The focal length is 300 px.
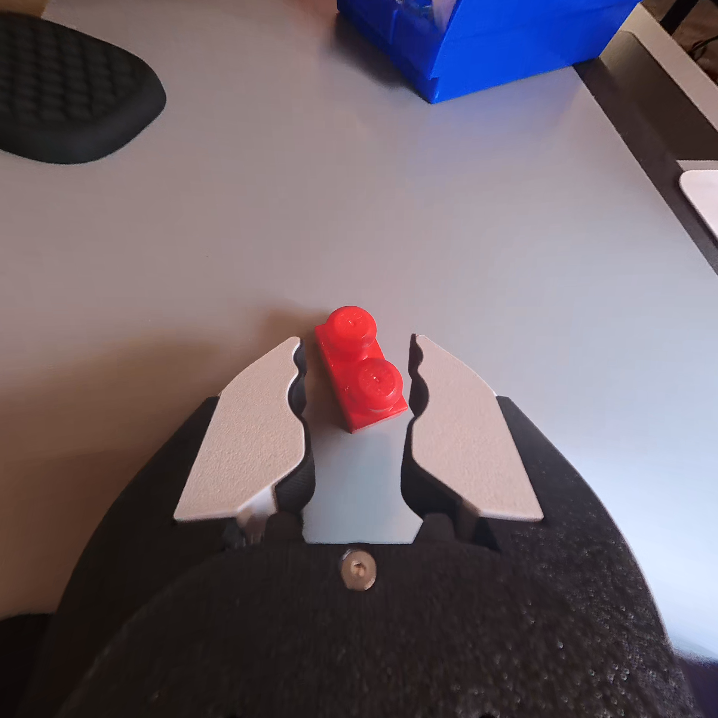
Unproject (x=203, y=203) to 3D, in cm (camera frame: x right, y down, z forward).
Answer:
(-11.5, -11.5, 22.2)

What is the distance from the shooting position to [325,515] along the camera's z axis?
6.11 inches

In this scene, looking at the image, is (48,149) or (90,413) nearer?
(90,413)

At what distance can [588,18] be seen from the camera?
0.993 ft

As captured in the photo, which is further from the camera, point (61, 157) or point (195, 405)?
point (61, 157)

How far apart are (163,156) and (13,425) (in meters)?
0.21

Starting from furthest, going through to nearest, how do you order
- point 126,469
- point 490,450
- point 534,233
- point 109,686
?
point 534,233, point 126,469, point 490,450, point 109,686

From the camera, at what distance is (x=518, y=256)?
23.7cm

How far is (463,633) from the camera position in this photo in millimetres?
43

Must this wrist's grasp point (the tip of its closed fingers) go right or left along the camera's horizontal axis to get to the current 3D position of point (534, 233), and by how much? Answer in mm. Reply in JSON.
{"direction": "right", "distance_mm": 145}

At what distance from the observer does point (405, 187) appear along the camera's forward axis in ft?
0.83

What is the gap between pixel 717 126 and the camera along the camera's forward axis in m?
0.34

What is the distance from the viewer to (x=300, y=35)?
320 millimetres

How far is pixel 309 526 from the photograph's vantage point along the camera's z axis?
15.2cm

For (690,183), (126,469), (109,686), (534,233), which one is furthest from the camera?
(690,183)

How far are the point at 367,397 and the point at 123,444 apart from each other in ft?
0.43

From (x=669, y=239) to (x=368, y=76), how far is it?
1.056 feet

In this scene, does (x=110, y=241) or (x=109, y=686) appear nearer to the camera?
(x=109, y=686)

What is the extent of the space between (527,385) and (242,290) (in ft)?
0.65

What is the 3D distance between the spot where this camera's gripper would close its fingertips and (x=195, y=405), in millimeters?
100

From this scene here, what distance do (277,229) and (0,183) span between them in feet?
0.62

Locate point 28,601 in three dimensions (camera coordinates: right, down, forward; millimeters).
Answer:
(-142, 104, 130)

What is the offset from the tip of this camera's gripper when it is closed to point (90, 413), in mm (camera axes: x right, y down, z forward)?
(-143, 37, 16)

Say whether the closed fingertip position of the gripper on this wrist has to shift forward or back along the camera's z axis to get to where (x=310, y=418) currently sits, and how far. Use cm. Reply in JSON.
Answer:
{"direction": "forward", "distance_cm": 2.8}

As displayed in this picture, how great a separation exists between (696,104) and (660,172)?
0.546ft

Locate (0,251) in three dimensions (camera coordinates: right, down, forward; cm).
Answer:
(-22.5, -6.7, 18.9)

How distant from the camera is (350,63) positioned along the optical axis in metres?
0.31
